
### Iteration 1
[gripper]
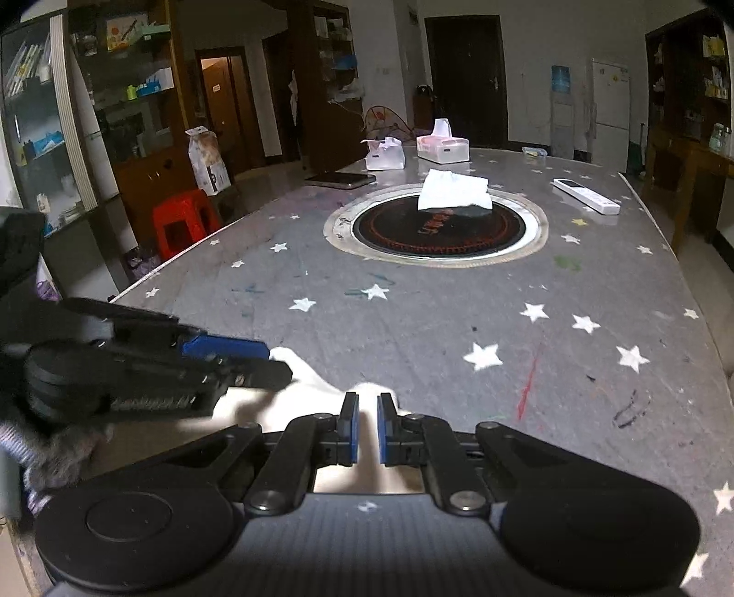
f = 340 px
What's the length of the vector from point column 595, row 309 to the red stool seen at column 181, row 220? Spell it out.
two hundred three centimetres

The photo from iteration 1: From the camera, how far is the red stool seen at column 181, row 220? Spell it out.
one hundred seventy-three centimetres

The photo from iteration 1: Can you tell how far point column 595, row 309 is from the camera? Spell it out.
twenty-six centimetres


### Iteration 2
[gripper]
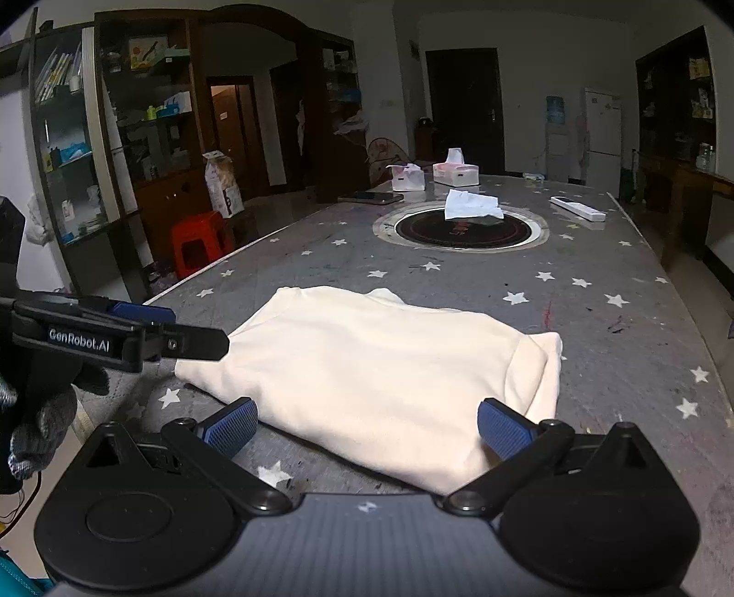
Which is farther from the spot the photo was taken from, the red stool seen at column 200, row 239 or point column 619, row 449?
the red stool seen at column 200, row 239

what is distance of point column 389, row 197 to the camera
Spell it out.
seventy-six centimetres

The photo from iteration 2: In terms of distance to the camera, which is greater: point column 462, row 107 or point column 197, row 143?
point column 462, row 107

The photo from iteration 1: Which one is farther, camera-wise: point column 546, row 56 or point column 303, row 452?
point column 546, row 56

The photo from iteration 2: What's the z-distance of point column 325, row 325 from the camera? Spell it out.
twenty-nine centimetres

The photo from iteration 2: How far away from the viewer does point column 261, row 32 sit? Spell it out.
three hundred centimetres

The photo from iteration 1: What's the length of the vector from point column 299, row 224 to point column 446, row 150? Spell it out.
forty-two centimetres

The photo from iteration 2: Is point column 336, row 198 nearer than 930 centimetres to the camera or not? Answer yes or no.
yes

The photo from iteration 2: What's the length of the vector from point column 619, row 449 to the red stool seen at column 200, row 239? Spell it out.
two hundred sixteen centimetres

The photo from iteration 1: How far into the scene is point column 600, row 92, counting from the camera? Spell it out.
two hundred sixty-one centimetres

